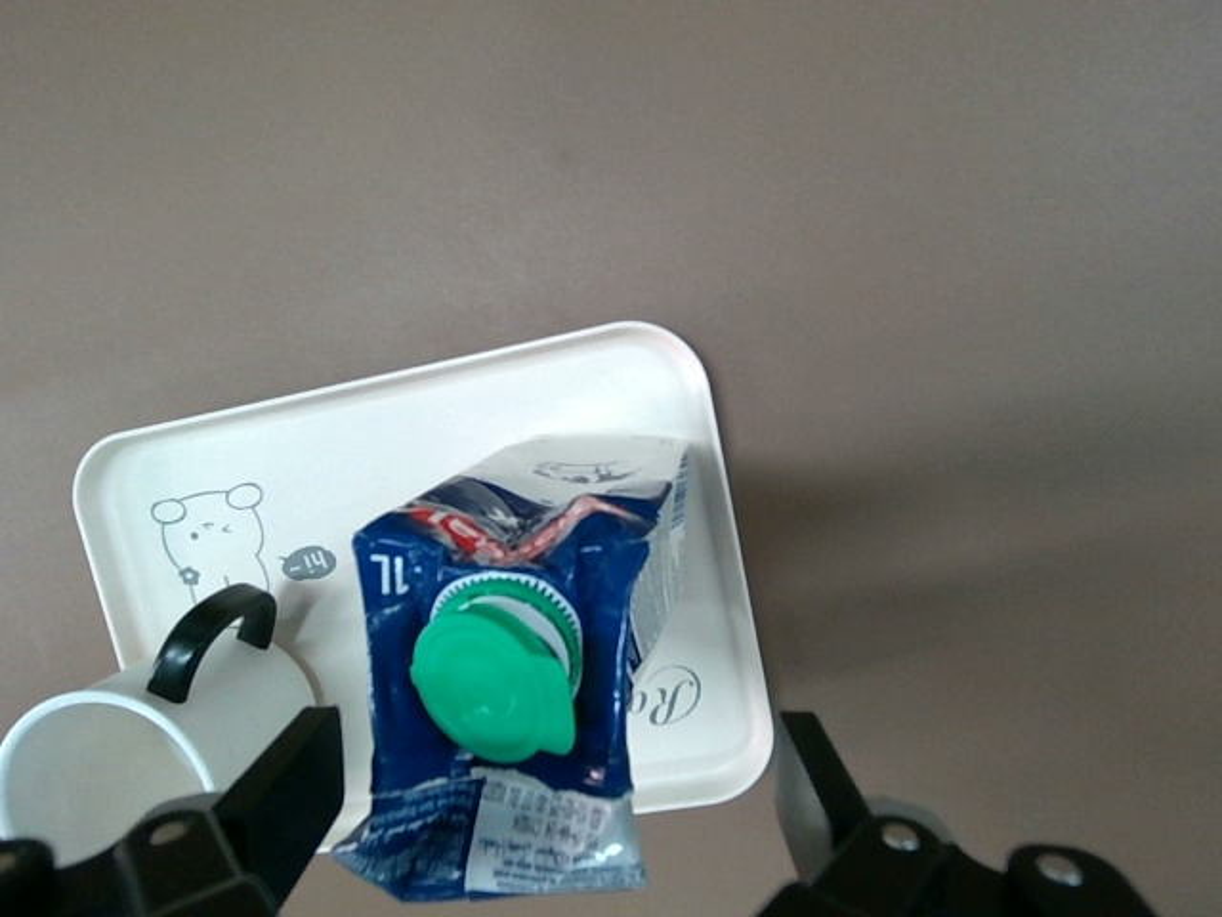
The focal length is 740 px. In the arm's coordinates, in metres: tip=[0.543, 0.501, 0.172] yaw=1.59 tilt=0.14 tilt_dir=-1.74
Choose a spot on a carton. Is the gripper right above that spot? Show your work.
Carton: at (506, 669)
Going straight down, the gripper lands at: (567, 730)
Error right in the picture ≈ -0.005 m
Error up in the picture ≈ 0.025 m
Picture right, in the arm's axes = (cos(yaw), sin(yaw)) = (cos(1.59), sin(1.59)) = (-0.019, 1.000)
Picture up, in the arm's axes = (-sin(yaw), cos(yaw)) = (-1.000, -0.019)
Move = error right × picture right + error up × picture up = -0.005 × (-0.019, 1.000) + 0.025 × (-1.000, -0.019) = (-0.025, -0.005) m
New position = tip + move = (0.543, 0.501) + (-0.025, -0.005) = (0.518, 0.496) m
Distance to move = √((-0.025)² + (-0.005)²) = 0.025 m
Lined up (within 0.02 m)? 0.025 ≥ 0.02, so no
